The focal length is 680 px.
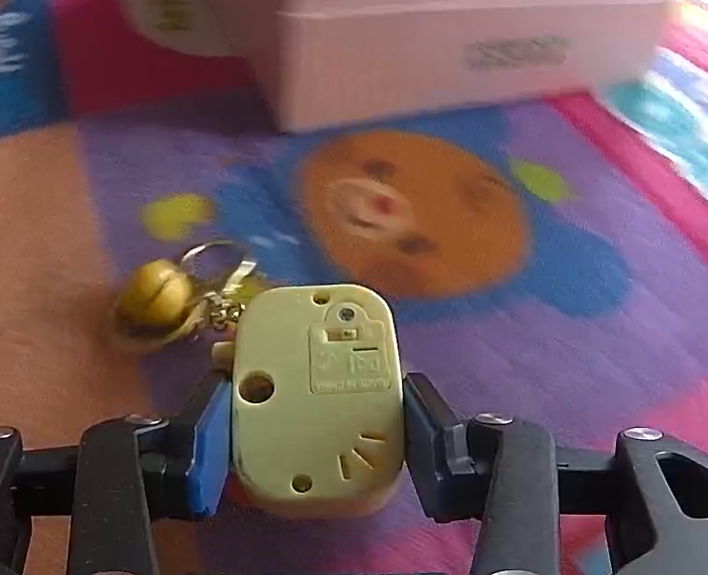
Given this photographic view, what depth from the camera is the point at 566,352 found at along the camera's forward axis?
19.8 centimetres

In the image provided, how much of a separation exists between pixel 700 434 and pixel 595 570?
0.198 feet

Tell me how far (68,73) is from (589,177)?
0.225 m

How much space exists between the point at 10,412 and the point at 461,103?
20.7 centimetres

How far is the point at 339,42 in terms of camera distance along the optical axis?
0.751 feet

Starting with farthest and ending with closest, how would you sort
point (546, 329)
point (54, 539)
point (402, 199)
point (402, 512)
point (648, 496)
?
point (402, 199) → point (546, 329) → point (402, 512) → point (54, 539) → point (648, 496)

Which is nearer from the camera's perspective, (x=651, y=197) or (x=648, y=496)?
(x=648, y=496)

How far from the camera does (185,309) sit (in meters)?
0.188

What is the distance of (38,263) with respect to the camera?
0.200 meters

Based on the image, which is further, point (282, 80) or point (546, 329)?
point (282, 80)

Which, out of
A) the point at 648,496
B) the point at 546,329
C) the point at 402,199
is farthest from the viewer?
the point at 402,199

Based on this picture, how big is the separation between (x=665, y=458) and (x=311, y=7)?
0.183 m

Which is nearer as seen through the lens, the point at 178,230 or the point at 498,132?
the point at 178,230

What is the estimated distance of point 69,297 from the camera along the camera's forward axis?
19.3 centimetres

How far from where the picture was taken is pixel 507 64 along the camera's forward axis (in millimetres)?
268

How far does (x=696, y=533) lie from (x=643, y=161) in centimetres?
23.1

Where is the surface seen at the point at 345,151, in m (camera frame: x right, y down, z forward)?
(-0.003, -0.050, 0.251)

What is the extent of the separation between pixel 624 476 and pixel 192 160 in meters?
0.193

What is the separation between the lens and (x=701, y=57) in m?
0.343

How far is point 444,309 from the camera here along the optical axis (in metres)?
0.205

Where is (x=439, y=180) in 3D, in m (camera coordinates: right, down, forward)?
(0.031, -0.039, 0.245)

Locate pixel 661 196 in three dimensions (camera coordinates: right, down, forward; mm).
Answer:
(124, -34, 254)

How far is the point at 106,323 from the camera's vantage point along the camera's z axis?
0.189 metres
